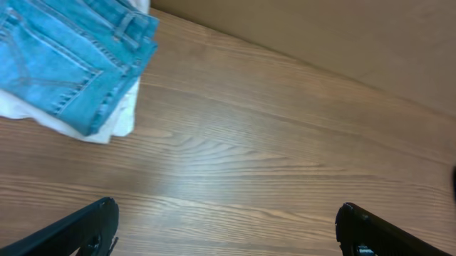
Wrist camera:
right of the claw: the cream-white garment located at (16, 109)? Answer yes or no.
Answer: No
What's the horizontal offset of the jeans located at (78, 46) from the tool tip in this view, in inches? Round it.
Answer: It's 9 in to the left.
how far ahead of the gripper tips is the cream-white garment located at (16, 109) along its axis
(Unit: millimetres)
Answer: It's 256 mm.
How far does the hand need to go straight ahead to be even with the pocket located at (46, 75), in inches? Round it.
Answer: Roughly 10 in.
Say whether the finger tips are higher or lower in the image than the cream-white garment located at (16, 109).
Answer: The finger tips are lower in the image.
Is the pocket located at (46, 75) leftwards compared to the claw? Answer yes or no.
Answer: Yes
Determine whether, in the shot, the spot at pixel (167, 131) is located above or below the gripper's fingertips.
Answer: In the shot, the spot at pixel (167, 131) is above the gripper's fingertips.
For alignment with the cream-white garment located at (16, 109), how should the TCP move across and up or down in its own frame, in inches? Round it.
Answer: Move 13 in to the left and 2 in down.
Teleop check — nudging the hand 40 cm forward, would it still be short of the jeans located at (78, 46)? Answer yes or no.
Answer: No
